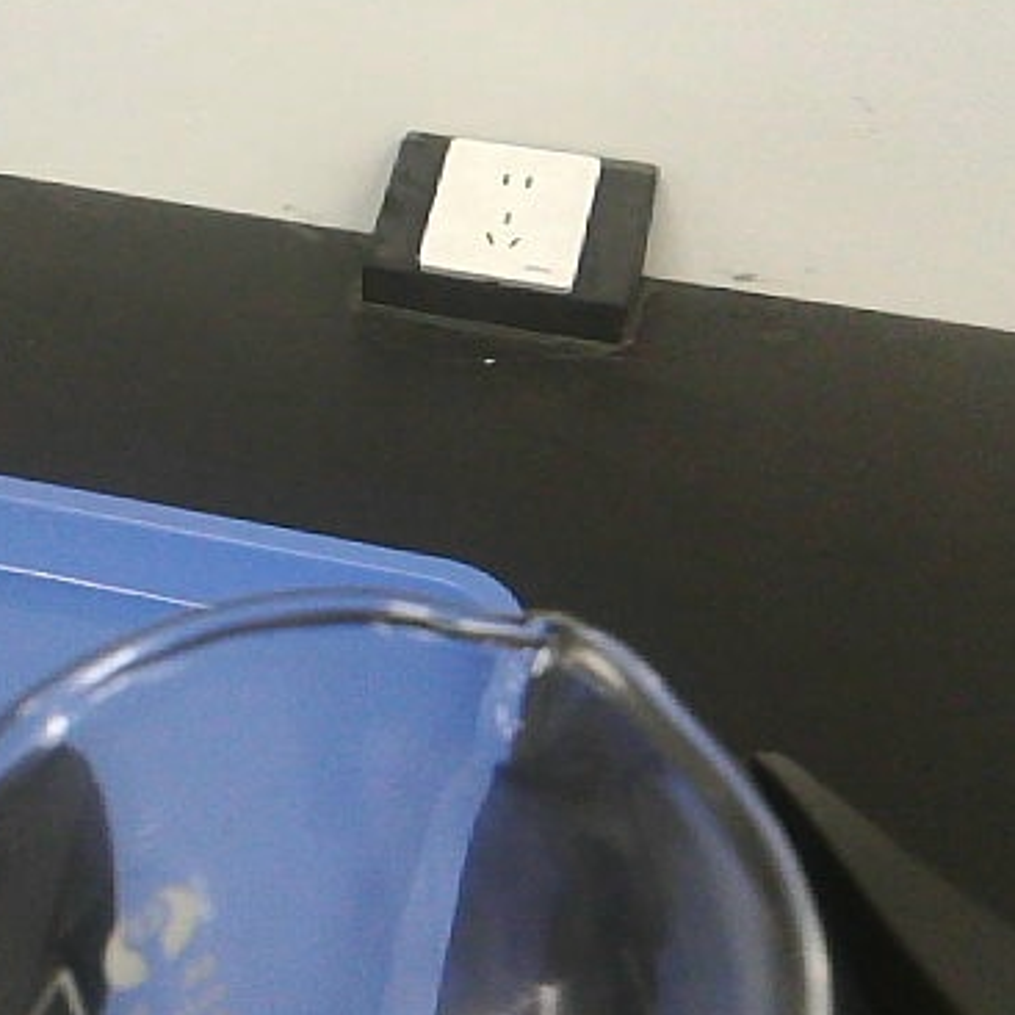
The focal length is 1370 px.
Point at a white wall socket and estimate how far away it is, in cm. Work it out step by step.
Pixel: (513, 206)
Edge pixels: (432, 202), (588, 226)
Size in the image = sqrt((588 - 432)**2 + (226 - 202)**2) = 158 px
True size ~ 8.6 cm
Depth = focal length * true size / size in the image = 1370 * 8.6 / 158 = 74.6 cm
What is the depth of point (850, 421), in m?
0.678
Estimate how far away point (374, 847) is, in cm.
12.2
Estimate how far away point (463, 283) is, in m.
0.740
